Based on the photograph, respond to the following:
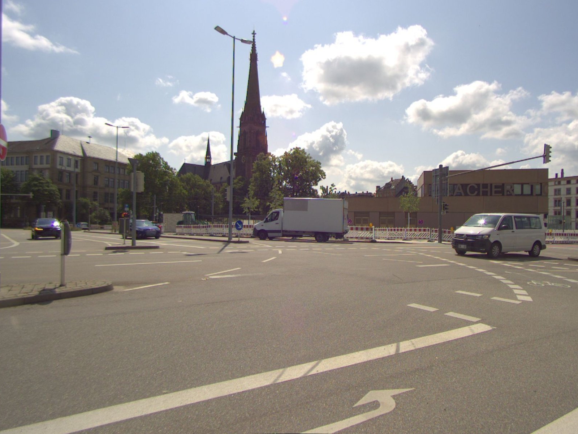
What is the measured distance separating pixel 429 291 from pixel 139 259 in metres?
8.41

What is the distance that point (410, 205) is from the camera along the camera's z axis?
1370 inches

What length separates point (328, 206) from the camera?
81.4ft

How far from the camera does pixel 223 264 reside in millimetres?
10296

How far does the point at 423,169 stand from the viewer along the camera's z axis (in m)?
41.5

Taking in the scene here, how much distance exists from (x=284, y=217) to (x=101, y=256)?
15.4 m

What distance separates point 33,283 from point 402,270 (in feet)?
28.0

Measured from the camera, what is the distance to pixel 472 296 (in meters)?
6.88

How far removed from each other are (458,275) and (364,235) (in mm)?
18085

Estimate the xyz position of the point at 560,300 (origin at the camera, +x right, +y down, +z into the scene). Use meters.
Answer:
(5.19, 1.53, 6.65)

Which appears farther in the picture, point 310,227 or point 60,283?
point 310,227

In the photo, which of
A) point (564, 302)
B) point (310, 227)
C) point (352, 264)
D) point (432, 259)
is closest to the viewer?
point (564, 302)

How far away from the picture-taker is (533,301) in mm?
6496

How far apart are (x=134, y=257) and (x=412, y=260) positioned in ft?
30.7

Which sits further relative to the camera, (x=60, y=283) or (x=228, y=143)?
(x=228, y=143)

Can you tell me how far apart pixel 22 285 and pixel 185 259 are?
4966mm

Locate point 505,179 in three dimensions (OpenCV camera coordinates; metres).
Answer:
(24.33, -4.02, 39.22)

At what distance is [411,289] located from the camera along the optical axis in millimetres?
7338

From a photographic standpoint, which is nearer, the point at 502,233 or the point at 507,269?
the point at 507,269

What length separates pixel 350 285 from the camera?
7.78 metres

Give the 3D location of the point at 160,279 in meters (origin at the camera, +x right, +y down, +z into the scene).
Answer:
(-2.81, 1.32, 7.86)

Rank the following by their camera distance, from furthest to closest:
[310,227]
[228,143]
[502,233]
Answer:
[310,227] > [228,143] > [502,233]

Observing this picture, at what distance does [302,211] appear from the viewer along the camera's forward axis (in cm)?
2530
